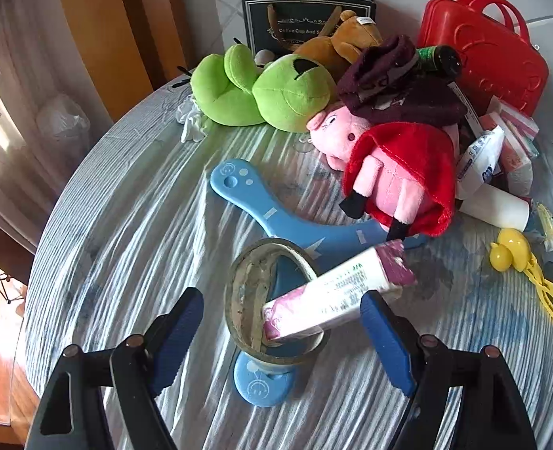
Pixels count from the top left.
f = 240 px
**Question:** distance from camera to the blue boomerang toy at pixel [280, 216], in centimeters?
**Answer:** 24.2 cm

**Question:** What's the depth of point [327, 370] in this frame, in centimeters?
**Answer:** 17.2 cm

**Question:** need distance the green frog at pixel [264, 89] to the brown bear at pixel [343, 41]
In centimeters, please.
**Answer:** 16.6 cm

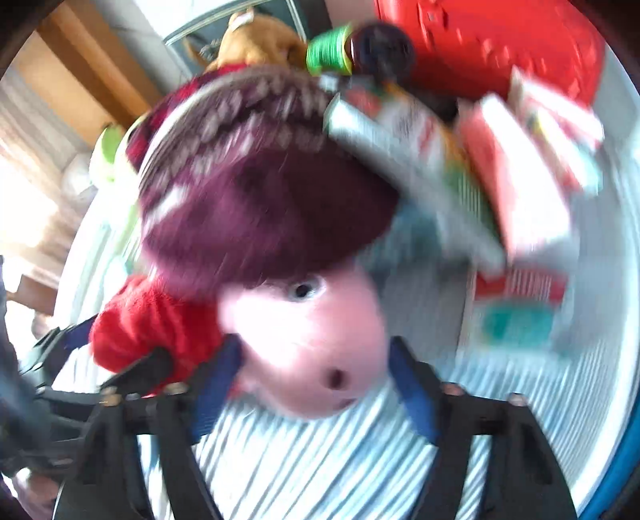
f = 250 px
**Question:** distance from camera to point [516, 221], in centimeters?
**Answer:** 9.9 cm

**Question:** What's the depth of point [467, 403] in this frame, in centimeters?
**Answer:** 6.1 cm

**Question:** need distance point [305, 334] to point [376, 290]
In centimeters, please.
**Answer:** 7.6 cm

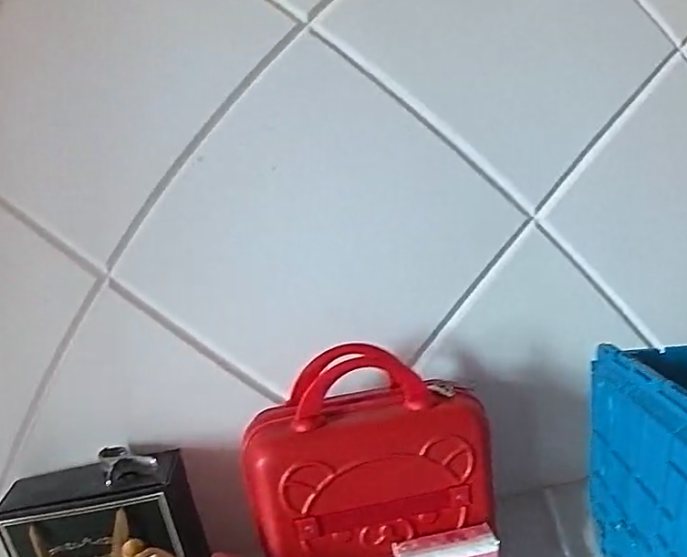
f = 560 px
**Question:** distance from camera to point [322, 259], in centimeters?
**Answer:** 72.5 cm

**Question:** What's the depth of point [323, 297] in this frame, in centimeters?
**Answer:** 73.0 cm

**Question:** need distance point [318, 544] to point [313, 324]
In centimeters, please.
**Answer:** 28.2 cm

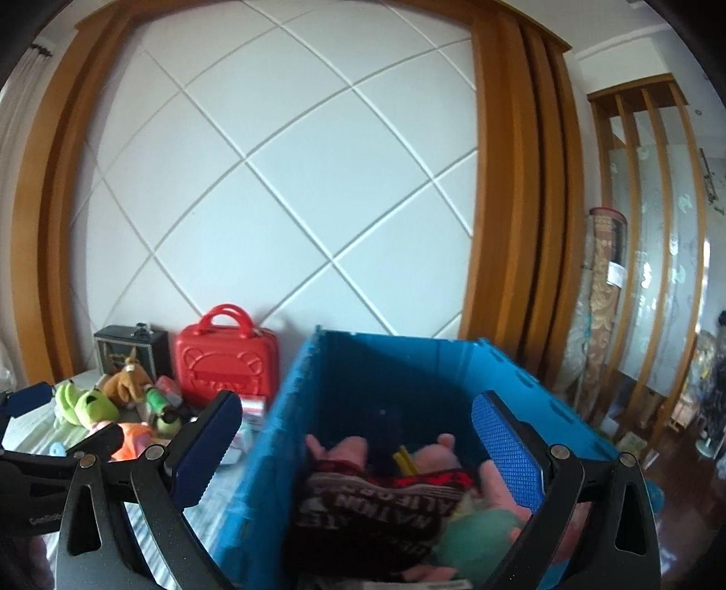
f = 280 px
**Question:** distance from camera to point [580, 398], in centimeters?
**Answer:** 87.4 cm

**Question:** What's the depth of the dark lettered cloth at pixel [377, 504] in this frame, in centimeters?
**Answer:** 23.6 cm

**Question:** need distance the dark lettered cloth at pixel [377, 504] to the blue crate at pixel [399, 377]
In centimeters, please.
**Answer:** 39.2 cm

